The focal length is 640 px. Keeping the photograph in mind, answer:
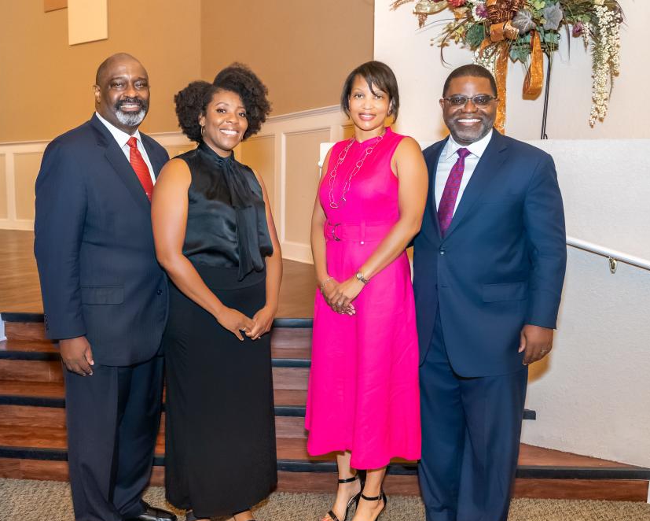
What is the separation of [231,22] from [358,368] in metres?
5.37

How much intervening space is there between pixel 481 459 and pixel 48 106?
850 centimetres

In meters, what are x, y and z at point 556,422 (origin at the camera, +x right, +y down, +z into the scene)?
(1.07, 0.75, 2.92)

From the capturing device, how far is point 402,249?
84.8 inches

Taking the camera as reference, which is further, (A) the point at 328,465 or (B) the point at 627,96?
(B) the point at 627,96

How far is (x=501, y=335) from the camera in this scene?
6.98 feet

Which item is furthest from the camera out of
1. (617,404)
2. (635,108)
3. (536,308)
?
(635,108)

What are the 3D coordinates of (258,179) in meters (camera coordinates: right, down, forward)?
(-0.24, -0.30, 2.37)

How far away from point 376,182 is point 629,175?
1.20 meters

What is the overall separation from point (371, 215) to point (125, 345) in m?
0.94

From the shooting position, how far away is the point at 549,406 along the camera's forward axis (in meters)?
2.93

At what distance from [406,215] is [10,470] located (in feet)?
7.26

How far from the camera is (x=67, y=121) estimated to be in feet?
28.9

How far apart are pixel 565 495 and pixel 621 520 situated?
248 mm

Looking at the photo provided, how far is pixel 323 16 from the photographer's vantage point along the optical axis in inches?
210

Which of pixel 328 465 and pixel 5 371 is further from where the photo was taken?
pixel 5 371

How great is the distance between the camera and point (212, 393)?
221cm

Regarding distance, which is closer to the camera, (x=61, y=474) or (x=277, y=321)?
(x=61, y=474)

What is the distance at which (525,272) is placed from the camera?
217 cm

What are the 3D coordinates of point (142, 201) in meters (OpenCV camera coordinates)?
(-0.62, -0.20, 2.18)

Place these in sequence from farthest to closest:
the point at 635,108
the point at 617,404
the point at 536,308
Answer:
the point at 635,108 → the point at 617,404 → the point at 536,308

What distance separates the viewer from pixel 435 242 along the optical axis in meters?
2.18

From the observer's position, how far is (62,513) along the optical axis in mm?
2633
